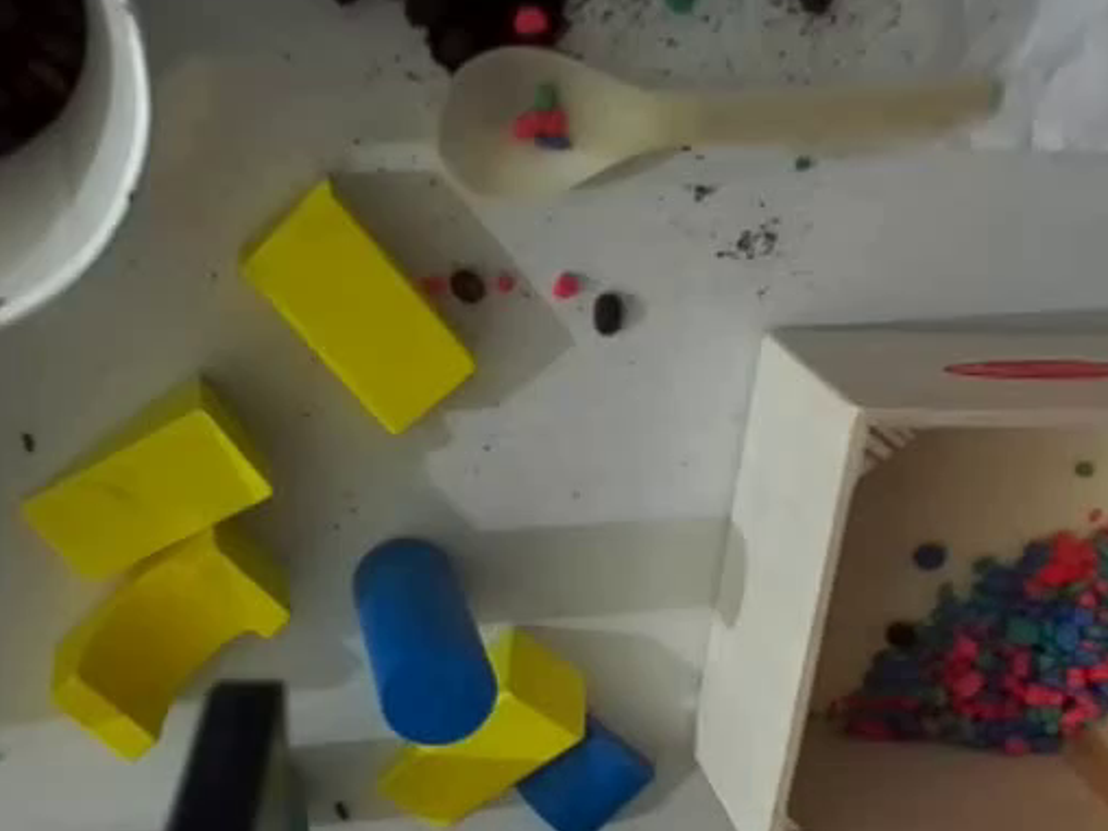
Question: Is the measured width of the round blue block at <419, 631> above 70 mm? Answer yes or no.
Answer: No.

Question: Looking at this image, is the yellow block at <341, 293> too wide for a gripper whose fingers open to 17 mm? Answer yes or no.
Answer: Yes.

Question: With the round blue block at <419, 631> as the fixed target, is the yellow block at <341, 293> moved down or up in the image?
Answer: Down.

